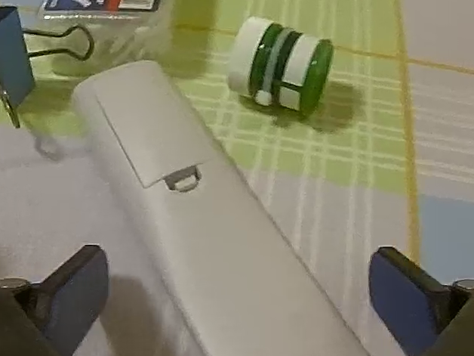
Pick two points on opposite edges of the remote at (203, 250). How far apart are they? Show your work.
Real size ≈ 3.8 cm
Endpoints: (162, 279), (265, 208)
Size in the image = sqrt((265 - 162)^2 + (279 - 208)^2) = 125 px
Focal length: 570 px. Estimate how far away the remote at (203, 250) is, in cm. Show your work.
Distance = focal length * real size / size in the image = 570 * 3.8 / 125 = 17.3 cm
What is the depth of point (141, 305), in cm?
16.1
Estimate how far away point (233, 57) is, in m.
0.207
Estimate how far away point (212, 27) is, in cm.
25.9
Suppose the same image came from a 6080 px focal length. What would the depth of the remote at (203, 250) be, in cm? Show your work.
Distance = focal length * real size / size in the image = 6080 * 3.8 / 125 = 184.8 cm
